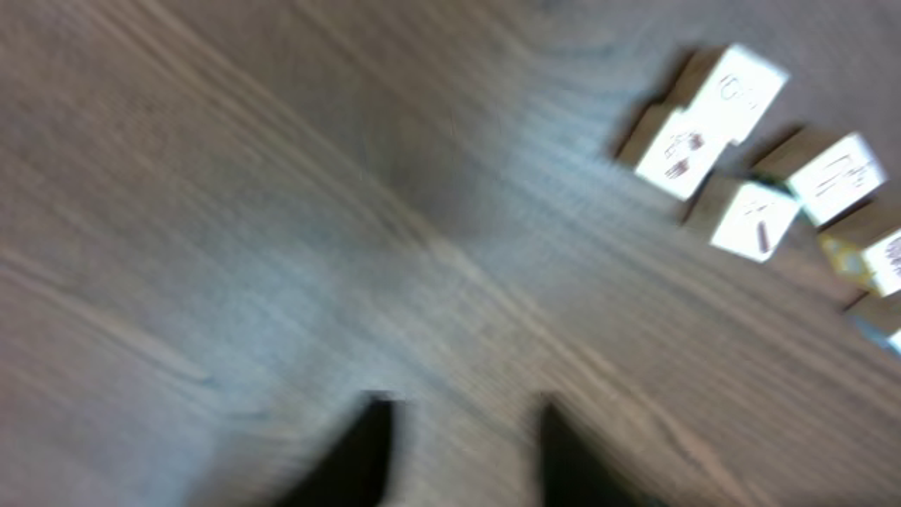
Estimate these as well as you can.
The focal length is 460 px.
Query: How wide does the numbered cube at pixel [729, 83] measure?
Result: Roughly 3.9 centimeters
